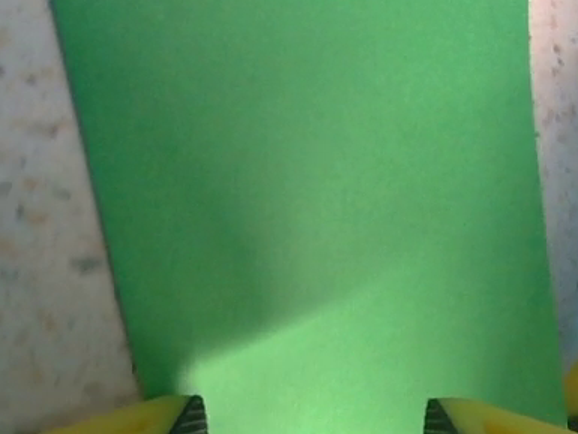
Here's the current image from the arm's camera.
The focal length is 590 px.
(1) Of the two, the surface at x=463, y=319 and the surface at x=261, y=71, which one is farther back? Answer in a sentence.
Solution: Out of the surface at x=463, y=319 and the surface at x=261, y=71, the one further from the camera is the surface at x=463, y=319.
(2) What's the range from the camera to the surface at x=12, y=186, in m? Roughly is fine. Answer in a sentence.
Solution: The surface at x=12, y=186 has a depth from the camera of 0.07 meters.
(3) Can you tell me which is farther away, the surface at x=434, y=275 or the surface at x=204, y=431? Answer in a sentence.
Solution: As for the surface at x=434, y=275 and the surface at x=204, y=431, the farther away is the surface at x=434, y=275.
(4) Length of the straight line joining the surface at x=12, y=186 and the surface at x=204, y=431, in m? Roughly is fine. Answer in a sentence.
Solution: Measured point to point, the surface at x=12, y=186 and the surface at x=204, y=431 are 0.05 meters apart.
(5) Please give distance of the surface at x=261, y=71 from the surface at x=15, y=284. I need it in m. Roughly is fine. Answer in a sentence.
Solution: The vector from the surface at x=261, y=71 to the surface at x=15, y=284 has a length of 0.05 meters.
